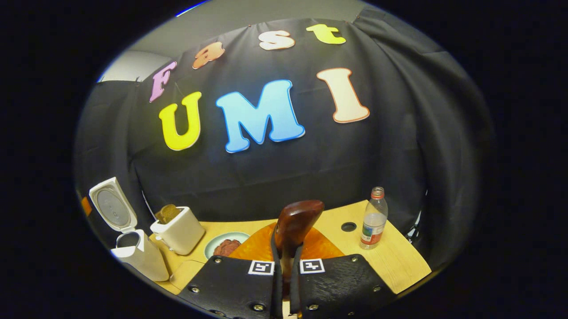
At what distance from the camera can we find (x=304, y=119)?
55.4 cm

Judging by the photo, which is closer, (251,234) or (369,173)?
(251,234)

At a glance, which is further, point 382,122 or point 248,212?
point 248,212

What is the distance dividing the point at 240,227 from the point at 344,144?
59.7 centimetres

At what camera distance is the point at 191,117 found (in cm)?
54.9

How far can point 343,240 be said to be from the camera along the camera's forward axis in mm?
344

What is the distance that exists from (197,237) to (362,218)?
2.117ft

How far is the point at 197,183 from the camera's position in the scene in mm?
606

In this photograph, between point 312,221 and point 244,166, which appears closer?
point 312,221

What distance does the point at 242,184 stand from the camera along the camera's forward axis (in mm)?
604

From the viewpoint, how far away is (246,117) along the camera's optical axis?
0.561 metres

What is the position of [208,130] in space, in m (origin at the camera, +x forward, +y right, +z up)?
(0.567, -0.346, 0.165)

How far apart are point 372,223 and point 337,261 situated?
0.266m

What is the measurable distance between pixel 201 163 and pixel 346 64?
899 millimetres

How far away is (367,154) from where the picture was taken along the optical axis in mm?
555

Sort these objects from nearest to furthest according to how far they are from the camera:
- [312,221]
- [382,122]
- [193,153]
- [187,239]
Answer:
1. [312,221]
2. [187,239]
3. [382,122]
4. [193,153]

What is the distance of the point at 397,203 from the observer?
50.2 centimetres

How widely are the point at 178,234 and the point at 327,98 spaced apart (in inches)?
32.91

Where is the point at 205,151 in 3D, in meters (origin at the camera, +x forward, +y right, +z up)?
(0.582, -0.367, 0.054)

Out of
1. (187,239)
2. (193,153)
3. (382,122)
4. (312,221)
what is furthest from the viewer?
(193,153)

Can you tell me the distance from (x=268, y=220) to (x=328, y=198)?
11.16 inches

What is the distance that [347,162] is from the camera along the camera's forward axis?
0.566m

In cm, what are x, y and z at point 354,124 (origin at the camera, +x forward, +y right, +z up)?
(53.8, 29.7, 18.1)
